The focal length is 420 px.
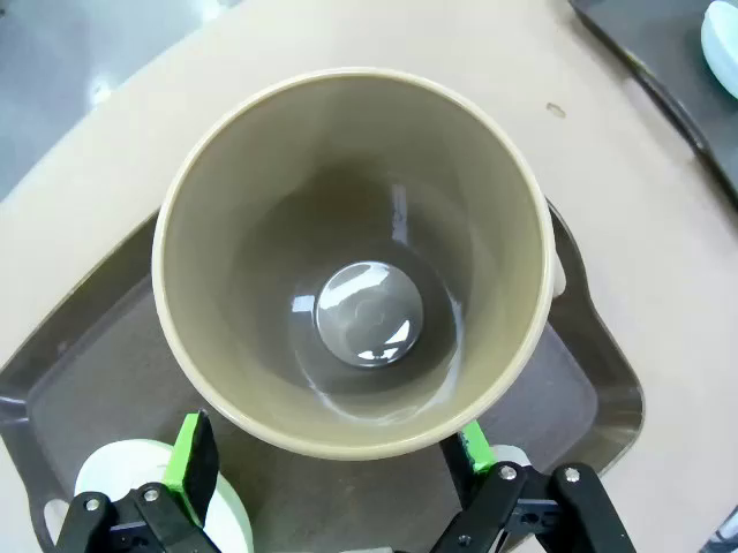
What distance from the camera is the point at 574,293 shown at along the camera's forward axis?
217 millimetres

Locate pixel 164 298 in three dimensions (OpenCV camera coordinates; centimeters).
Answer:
(-4.2, 0.3, 8.4)

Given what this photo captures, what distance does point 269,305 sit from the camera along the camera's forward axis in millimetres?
150

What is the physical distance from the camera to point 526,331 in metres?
0.08

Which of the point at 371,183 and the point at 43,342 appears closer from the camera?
the point at 371,183

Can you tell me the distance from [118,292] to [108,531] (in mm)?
212

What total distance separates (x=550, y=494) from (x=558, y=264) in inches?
7.22

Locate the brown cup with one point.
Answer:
[352,265]

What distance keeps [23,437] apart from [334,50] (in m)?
0.39

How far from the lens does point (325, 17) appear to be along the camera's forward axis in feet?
0.94

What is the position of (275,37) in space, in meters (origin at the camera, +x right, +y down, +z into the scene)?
(-0.067, -0.195, 0.285)

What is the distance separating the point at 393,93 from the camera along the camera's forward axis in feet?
0.31

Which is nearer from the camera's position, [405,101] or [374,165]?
[405,101]

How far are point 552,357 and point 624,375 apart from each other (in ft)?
0.15

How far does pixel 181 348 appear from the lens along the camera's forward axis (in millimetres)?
81

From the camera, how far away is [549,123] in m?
0.26

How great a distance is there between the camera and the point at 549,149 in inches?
10.13

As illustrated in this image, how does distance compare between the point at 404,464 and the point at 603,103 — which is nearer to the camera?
the point at 404,464
